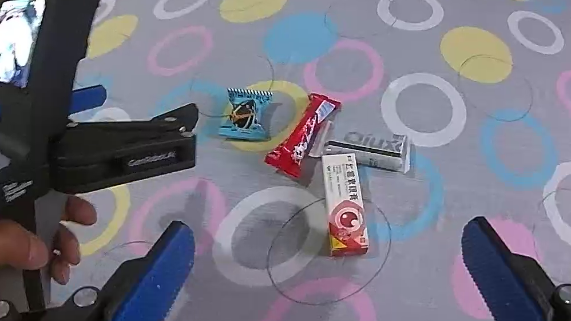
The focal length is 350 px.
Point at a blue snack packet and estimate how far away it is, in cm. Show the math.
Position in the image: (246, 114)
Edge pixels: (242, 141), (248, 89)
Size in pixels = √((248 − 242)² + (141 − 89)²) = 52 px
Real size ≈ 6.0 cm
Distance = focal length × real size ÷ size in pixels = 350 × 6.0 ÷ 52 = 40.4 cm
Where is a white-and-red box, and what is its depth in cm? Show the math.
Position in the image: (345, 204)
Edge pixels: (325, 203), (363, 199)
Size in pixels = √((363 − 325)² + (203 − 199)²) = 38 px
Real size ≈ 3.5 cm
Distance = focal length × real size ÷ size in pixels = 350 × 3.5 ÷ 38 = 32.2 cm
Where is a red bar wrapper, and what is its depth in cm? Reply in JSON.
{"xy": [303, 136], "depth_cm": 36.2}
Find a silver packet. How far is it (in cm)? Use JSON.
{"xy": [374, 147], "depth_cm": 36.8}
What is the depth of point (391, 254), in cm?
31.3
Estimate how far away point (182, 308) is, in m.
0.282
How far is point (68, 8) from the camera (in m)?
0.120
